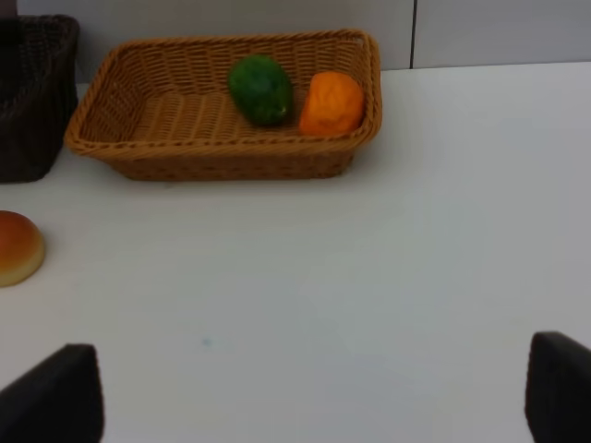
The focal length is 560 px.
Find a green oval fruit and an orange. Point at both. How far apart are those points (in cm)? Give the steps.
Green oval fruit: at (261, 89), depth ~ 59.9 cm
Orange: at (333, 108), depth ~ 55.7 cm
Offset across the image ~ 7.9 cm
Depth offset = 59.9 - 55.7 = 4.2 cm
Distance = sqrt(offset across the image**2 + depth offset**2) = sqrt(7.9**2 + 4.2**2) = 8.9 cm
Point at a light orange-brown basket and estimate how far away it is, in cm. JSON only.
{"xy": [157, 115], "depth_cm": 66.5}
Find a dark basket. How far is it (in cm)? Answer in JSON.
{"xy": [38, 87], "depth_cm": 55.7}
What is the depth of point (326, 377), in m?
0.426
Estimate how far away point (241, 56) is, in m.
0.659
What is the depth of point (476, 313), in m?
0.455
